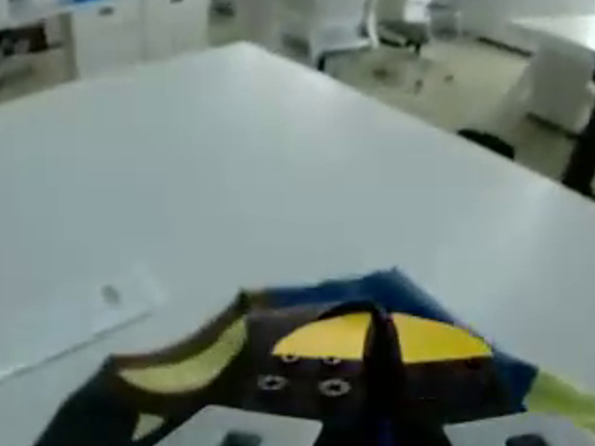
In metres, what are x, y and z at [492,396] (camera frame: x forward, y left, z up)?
(0.066, -0.035, -0.036)

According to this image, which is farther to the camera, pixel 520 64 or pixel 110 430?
pixel 520 64

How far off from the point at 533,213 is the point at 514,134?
2.201 metres

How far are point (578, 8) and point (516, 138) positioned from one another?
259.8 cm

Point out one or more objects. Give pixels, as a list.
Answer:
- clear ruler-like strip [34, 339]

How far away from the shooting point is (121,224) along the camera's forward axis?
369 mm

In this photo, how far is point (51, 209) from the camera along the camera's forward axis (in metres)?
0.378

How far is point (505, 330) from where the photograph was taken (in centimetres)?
27.2

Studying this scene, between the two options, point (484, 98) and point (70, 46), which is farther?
point (484, 98)

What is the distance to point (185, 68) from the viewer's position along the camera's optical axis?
0.715m

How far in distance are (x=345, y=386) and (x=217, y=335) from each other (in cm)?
21.2

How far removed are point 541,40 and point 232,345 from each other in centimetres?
190.6

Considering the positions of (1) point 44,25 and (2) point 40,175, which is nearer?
(2) point 40,175

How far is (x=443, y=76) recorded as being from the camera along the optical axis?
302.3cm

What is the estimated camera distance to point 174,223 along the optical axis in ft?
1.228

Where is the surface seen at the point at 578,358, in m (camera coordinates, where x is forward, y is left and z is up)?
(0.240, -0.205, -0.117)

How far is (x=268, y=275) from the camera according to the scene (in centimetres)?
32.8

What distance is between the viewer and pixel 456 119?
7.667ft
